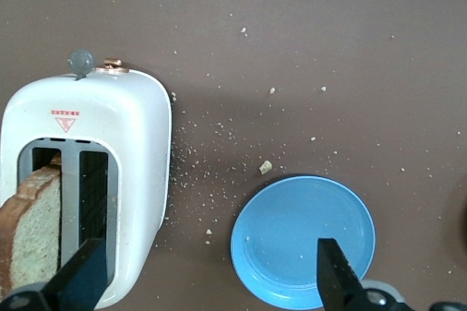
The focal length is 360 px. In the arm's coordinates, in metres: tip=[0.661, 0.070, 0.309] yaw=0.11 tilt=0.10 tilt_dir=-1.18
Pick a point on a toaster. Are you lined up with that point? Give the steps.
Toaster: at (101, 116)
Going straight down, the gripper lands at: (221, 114)
Offset right in the image ~ -0.101 m
Offset up in the image ~ 0.032 m
Image right, in the arm's axes = (cos(yaw), sin(yaw)) = (cos(0.11), sin(0.11)) = (0.994, 0.110)
Image up, in the arm's axes = (-sin(yaw), cos(yaw)) = (-0.110, 0.994)
Move = offset right * image right + offset up * image up = -0.101 * (0.994, 0.110) + 0.032 * (-0.110, 0.994) = (-0.104, 0.021) m
Goal = tip + move = (0.661, 0.070) + (-0.104, 0.021) = (0.557, 0.091) m
Distance to move = sqrt((-0.104)**2 + 0.021**2) = 0.106 m
Lined up (within 0.02 m)? 0.106 >= 0.02, so no
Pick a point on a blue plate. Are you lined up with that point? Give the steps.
Blue plate: at (281, 224)
Going straight down, the gripper lands at: (221, 114)
Offset right in the image ~ 0.078 m
Offset up in the image ~ -0.159 m
Image right, in the arm's axes = (cos(yaw), sin(yaw)) = (cos(0.11), sin(0.11)) = (0.994, 0.110)
Image up, in the arm's axes = (-sin(yaw), cos(yaw)) = (-0.110, 0.994)
Move = offset right * image right + offset up * image up = 0.078 * (0.994, 0.110) + (-0.159) * (-0.110, 0.994) = (0.095, -0.149) m
Goal = tip + move = (0.661, 0.070) + (0.095, -0.149) = (0.756, -0.079) m
Distance to move = sqrt(0.095**2 + (-0.149)**2) = 0.177 m
Lined up (within 0.02 m)? 0.177 >= 0.02, so no
